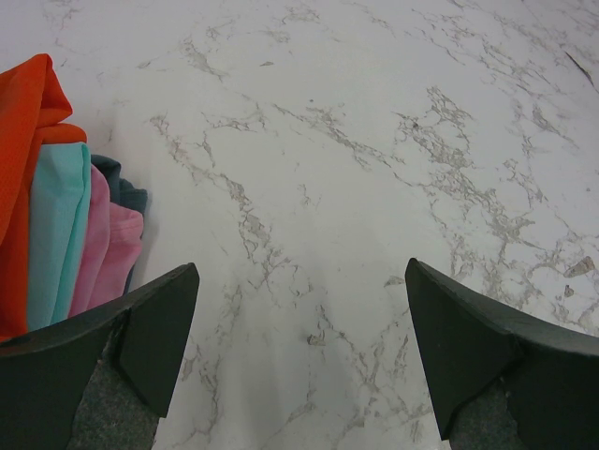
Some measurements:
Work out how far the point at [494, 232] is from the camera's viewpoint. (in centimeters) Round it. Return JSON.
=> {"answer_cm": 25}
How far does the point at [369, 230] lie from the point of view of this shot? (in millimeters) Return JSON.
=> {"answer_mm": 249}
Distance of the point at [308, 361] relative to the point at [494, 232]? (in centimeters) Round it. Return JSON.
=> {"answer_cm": 15}
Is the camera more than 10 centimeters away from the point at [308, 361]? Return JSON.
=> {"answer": true}
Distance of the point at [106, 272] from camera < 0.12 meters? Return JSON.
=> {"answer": false}
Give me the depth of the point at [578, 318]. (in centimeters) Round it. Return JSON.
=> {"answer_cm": 22}
